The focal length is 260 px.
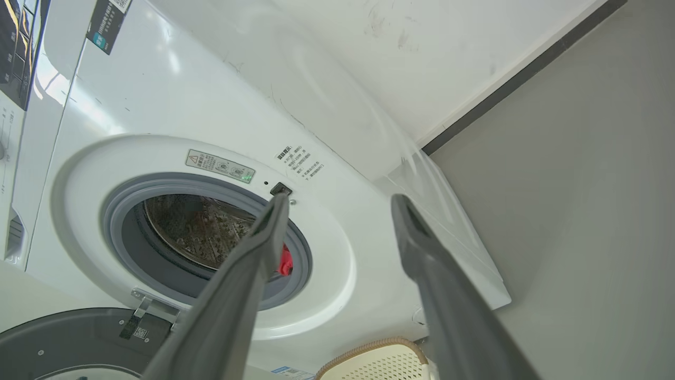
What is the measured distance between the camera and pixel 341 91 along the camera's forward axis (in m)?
0.521

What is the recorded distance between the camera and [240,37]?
29.9cm

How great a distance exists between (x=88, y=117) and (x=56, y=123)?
0.155ft

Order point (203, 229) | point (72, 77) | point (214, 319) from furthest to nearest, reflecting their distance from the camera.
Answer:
point (203, 229), point (72, 77), point (214, 319)

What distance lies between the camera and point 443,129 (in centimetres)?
89.8

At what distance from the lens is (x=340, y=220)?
13.81 inches

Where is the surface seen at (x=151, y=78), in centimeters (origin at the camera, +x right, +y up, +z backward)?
(-17.9, 10.4, -25.0)

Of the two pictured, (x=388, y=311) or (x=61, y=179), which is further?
(x=388, y=311)

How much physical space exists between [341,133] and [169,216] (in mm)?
498

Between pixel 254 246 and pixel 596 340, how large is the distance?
1.826 ft

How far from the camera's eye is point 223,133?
28.1 centimetres

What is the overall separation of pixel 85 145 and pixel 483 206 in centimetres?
77.8

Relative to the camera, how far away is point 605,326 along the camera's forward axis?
1.219 ft

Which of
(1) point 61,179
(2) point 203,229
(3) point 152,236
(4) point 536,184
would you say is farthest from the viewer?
(2) point 203,229

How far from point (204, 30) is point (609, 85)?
84.1cm

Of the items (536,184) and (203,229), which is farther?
(203,229)

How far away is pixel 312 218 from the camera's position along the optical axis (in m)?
0.377

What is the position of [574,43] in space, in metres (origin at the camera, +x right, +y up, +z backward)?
(0.695, 0.414, -0.721)

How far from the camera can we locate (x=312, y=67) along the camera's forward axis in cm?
46.8

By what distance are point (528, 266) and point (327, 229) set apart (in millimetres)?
425

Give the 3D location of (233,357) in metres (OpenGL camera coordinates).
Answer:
(-0.025, -0.042, -0.062)

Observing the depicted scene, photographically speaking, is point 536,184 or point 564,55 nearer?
point 536,184

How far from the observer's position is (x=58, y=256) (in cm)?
42.9
